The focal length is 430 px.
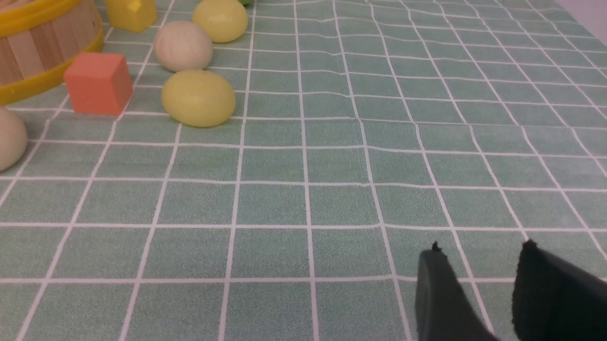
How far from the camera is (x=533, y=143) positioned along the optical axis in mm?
358

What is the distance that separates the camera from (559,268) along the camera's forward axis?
0.314ft

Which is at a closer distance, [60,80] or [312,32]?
[60,80]

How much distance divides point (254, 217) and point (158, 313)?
0.270 ft

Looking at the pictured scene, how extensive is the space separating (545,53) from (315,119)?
0.29 m

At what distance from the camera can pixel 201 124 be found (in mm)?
335

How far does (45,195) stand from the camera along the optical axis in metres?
0.28

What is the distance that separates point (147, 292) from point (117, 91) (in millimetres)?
178

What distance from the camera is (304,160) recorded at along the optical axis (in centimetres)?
32.4

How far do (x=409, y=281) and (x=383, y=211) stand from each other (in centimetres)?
5.6

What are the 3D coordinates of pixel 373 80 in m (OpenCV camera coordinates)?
(0.059, -0.095, 0.416)

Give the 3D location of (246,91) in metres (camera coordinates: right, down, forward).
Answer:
(-0.059, -0.078, 0.387)

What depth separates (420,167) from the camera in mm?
328

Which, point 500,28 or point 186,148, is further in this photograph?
point 500,28

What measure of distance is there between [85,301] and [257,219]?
10.5cm

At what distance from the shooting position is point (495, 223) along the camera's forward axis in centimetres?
29.1

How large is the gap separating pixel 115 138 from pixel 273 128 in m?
0.12

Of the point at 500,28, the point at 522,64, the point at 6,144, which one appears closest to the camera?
the point at 6,144

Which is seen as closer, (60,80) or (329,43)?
(60,80)

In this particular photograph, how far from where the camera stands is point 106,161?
30.7 centimetres

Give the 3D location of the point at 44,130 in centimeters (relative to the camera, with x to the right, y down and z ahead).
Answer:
(-20.2, -3.6, 32.6)

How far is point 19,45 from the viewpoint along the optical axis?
0.33m

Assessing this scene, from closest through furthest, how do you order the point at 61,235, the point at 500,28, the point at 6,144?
the point at 61,235, the point at 6,144, the point at 500,28
